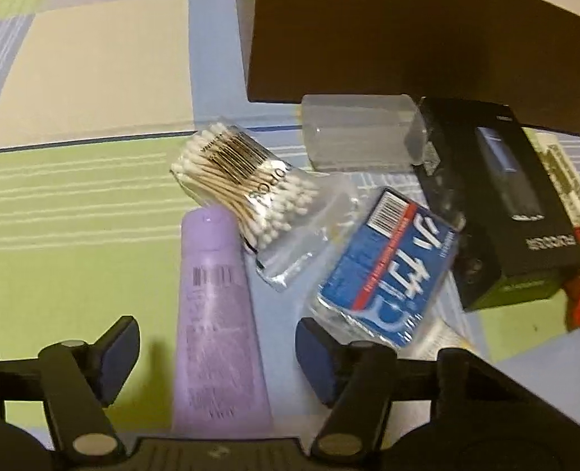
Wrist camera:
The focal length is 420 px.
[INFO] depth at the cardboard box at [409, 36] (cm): 23
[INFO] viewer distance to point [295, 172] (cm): 22
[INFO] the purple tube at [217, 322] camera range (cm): 17
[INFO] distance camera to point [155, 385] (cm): 18
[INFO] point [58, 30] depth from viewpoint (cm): 29
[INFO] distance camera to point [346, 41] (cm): 23
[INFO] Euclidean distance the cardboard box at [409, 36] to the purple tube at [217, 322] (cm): 20
